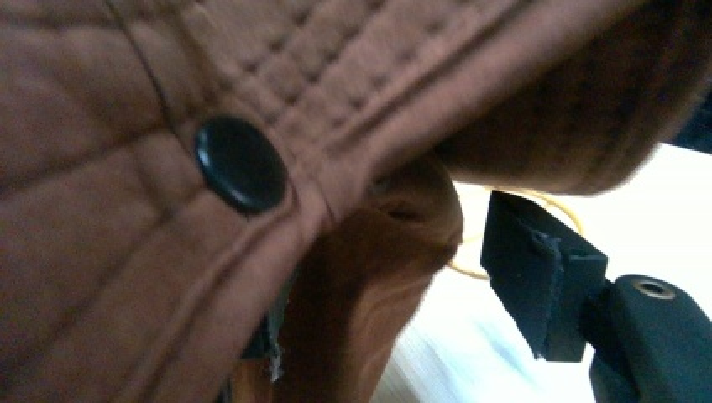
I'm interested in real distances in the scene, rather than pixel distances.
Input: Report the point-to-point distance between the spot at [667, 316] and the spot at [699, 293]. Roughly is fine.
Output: 309mm.
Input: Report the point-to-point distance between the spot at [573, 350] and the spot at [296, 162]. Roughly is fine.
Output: 76mm.
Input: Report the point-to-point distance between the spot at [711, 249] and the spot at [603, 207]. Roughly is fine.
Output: 93mm.
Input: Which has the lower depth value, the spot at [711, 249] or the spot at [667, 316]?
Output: The spot at [667, 316].
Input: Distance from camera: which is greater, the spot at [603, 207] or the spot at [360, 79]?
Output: The spot at [603, 207].
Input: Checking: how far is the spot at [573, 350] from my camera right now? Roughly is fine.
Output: 83mm.
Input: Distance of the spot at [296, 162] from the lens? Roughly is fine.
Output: 80mm.
